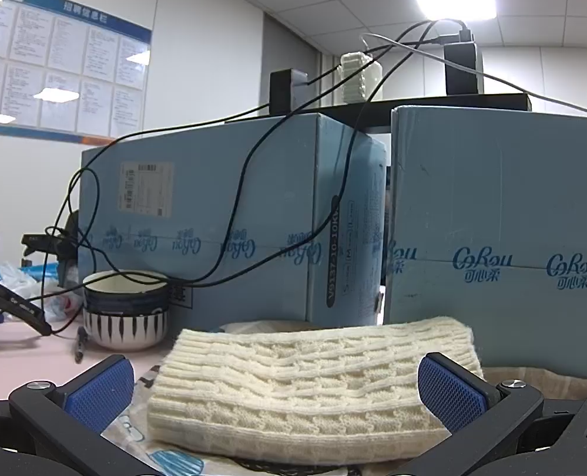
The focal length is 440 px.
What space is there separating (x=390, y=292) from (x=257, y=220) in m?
0.160

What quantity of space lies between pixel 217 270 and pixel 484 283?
0.936 feet

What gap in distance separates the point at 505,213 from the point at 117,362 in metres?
0.334

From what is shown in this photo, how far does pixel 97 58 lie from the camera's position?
2.319m

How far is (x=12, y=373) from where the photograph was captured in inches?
14.32

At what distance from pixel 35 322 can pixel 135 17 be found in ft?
8.607

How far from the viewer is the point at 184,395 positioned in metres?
0.263

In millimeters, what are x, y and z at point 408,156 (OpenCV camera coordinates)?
(102, -73, 377)

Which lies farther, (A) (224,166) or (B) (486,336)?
(A) (224,166)

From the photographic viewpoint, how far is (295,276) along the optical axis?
43.1cm

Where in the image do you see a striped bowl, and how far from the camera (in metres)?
[126,322], 0.462 metres

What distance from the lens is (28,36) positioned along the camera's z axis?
191.9 cm

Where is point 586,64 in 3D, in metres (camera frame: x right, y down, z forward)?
(2.568, -1.530, 3.003)

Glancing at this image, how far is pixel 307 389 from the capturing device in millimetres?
280

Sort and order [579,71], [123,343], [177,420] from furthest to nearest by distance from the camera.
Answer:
[579,71] > [123,343] > [177,420]

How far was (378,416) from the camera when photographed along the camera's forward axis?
0.816 ft

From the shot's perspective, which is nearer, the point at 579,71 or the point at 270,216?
the point at 270,216

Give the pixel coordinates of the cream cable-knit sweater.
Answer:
(310, 397)

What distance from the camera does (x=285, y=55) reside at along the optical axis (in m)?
3.793
